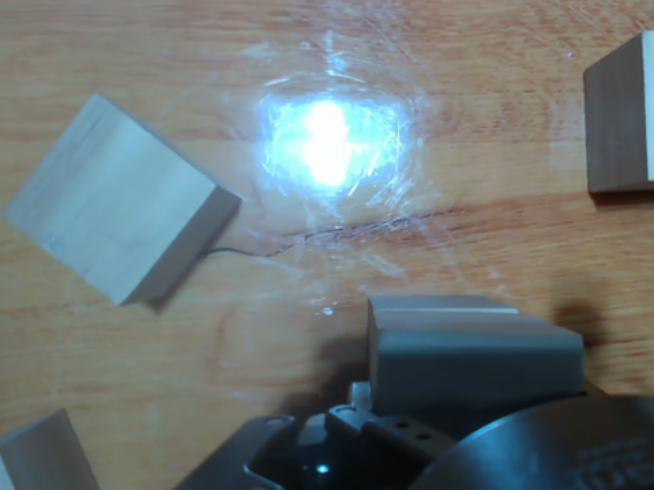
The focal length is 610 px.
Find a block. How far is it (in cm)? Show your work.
Pixel: (123, 210)
Opposite edges: (49, 151), (191, 261)
Size in the image = sqrt((191 - 49)^2 + (261 - 151)^2) = 180 px
Actual size: about 7.3 cm
Depth = focal length * actual size / size in the image = 610 * 7.3 / 180 = 24.7 cm
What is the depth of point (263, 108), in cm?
29.8
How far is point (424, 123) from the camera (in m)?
0.301
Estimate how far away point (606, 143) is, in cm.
28.1
